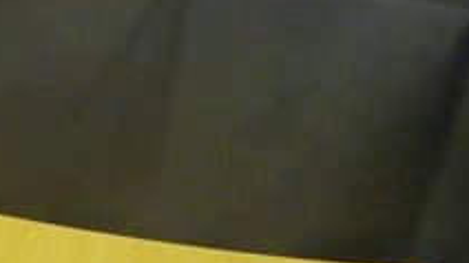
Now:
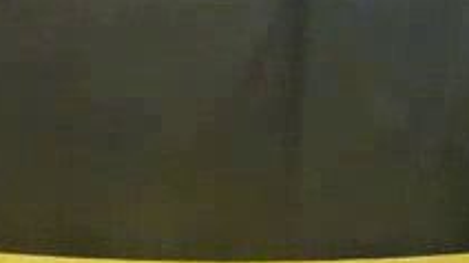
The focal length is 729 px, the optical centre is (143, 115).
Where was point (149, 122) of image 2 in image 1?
[13, 76]
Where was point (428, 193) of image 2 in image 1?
[287, 190]
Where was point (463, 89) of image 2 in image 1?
[339, 88]
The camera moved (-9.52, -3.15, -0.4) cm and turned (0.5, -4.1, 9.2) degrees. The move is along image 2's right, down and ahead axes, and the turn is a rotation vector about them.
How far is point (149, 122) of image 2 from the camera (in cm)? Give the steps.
In image 1: (13, 76)
Lens distortion: too large to triangulate
Estimated depth: about 78.3 cm
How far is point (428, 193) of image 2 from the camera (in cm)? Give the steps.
In image 1: (287, 190)
Lens distortion: too large to triangulate
Estimated depth: about 78.0 cm
